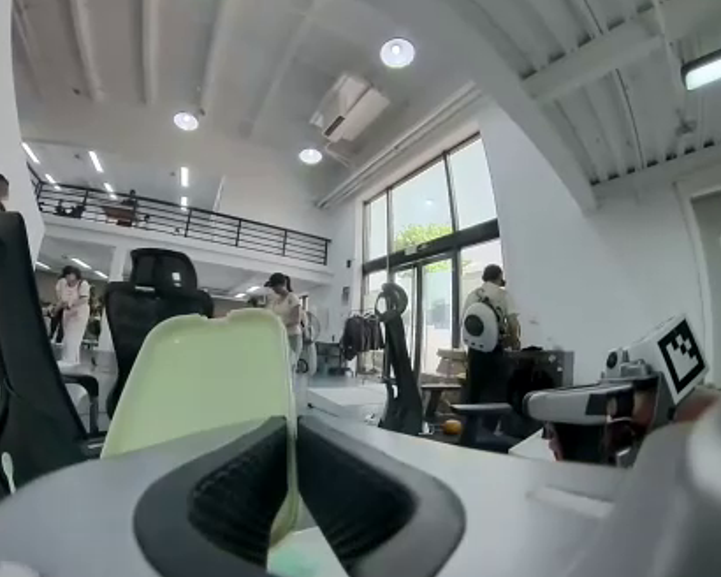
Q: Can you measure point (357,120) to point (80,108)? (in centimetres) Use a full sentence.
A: Point (357,120) and point (80,108) are 641 cm apart.
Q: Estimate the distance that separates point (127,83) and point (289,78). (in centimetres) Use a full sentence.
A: The actual distance between point (127,83) and point (289,78) is close to 369 cm.
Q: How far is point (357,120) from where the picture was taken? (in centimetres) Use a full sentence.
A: Point (357,120) appears at a camera distance of 494 cm.
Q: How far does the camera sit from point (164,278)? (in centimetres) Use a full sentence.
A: The camera sees point (164,278) at a depth of 79 cm.
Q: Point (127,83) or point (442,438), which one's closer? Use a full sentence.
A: The nearer to the camera, of point (442,438) and point (127,83), is point (442,438).
